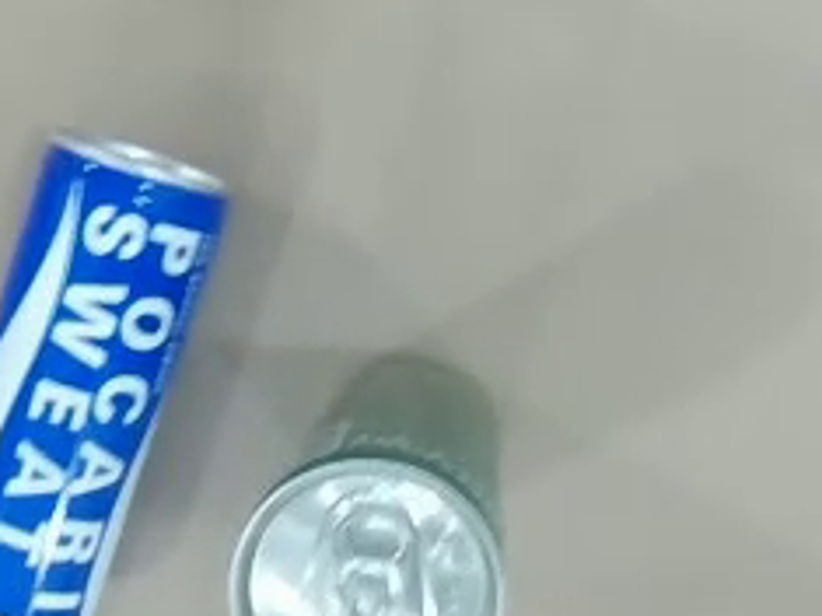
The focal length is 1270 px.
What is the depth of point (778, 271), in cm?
33.9
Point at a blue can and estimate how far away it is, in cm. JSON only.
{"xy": [124, 225], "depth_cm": 31.4}
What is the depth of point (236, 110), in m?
0.353
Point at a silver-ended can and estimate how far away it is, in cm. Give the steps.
Pixel: (372, 575)
Opposite edges: (243, 537), (498, 537)
Span in pixels = 498 − 243 = 255 px
Real span ≈ 4.8 cm
Distance = focal length × real span ÷ span in pixels = 1270 × 4.8 ÷ 255 = 23.9 cm
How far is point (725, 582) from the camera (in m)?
0.358
